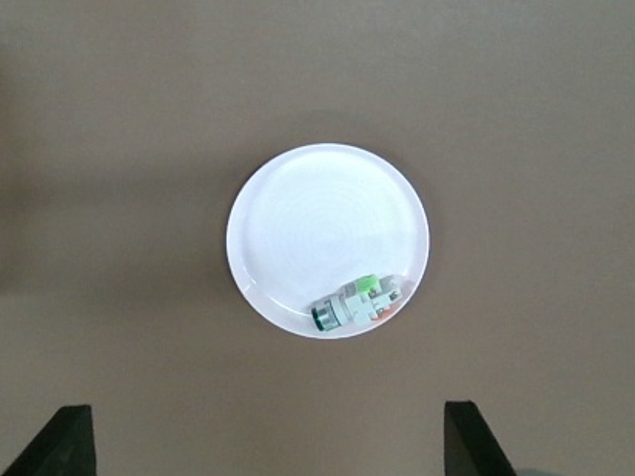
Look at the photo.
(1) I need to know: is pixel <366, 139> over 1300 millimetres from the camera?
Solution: No
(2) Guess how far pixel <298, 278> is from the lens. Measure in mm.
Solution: 568 millimetres
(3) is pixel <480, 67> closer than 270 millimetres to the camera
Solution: No
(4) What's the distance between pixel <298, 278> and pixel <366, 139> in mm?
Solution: 145 millimetres
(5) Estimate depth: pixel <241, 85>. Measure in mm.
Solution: 524 millimetres
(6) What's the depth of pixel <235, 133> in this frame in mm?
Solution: 535 millimetres
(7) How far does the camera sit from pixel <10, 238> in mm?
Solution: 563 millimetres
